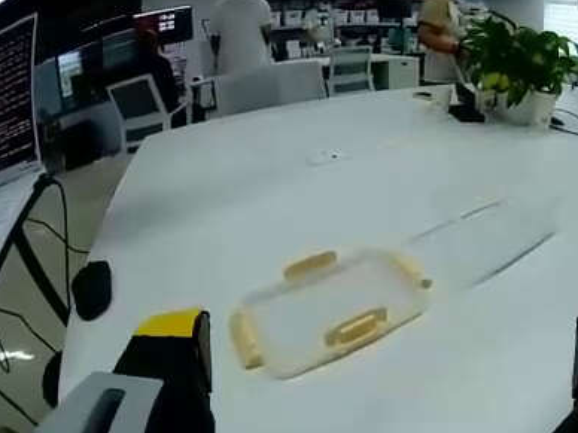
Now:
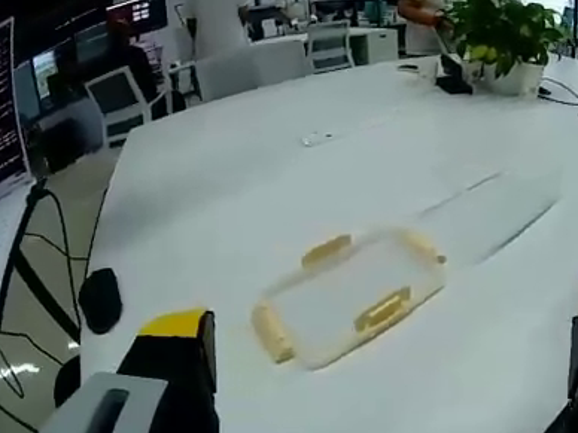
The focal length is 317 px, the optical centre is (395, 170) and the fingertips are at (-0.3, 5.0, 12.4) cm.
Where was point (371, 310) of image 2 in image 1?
[343, 326]
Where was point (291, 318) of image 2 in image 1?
[266, 327]
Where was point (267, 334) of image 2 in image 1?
[240, 340]
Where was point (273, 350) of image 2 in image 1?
[244, 356]
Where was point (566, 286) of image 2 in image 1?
[560, 317]
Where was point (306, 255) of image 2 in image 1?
[289, 267]
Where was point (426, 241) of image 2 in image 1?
[413, 266]
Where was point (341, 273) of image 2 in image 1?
[326, 288]
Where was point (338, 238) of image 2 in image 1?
[324, 254]
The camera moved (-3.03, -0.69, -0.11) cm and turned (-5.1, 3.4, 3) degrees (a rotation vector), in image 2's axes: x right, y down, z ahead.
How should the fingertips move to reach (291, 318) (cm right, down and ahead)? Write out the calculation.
Match in image 1: (266, 327)
Lens distortion: too large to triangulate
Depth by eye ≈ 26.6 cm
Right of the camera ≈ -9.9 cm
Down from the camera ≈ 14.1 cm
From the fingertips = (right, down, depth) − fingertips = (-9.9, 14.1, 26.6) − (-0.3, 5.0, 12.4) = (-9.6, 9.1, 14.2) cm
Would the fingertips close on that exact spot? no
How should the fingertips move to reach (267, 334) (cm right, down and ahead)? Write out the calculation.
Match in image 1: (240, 340)
Lens distortion: too large to triangulate
Depth by eye ≈ 24.1 cm
Right of the camera ≈ -11.5 cm
Down from the camera ≈ 14.8 cm
From the fingertips = (right, down, depth) − fingertips = (-11.5, 14.8, 24.1) − (-0.3, 5.0, 12.4) = (-11.2, 9.8, 11.7) cm
Would the fingertips close on that exact spot? no
